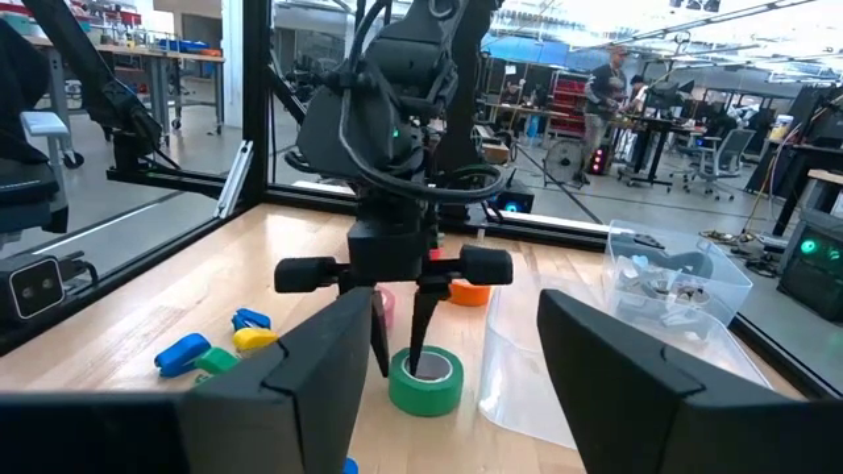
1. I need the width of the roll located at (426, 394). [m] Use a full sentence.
From the image, the width of the roll located at (426, 394) is estimated at 0.059 meters.
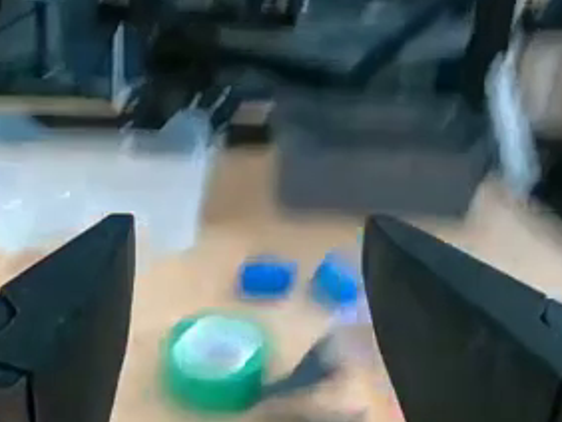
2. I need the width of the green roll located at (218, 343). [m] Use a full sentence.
From the image, the width of the green roll located at (218, 343) is estimated at 0.056 meters.
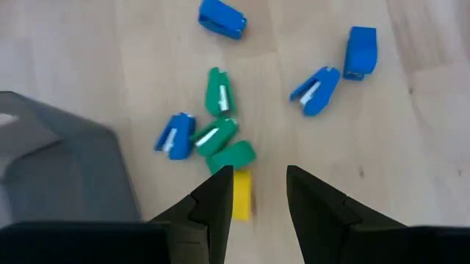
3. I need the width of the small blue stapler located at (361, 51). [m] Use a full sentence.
From the image, the width of the small blue stapler located at (361, 51) is estimated at 0.021 meters.
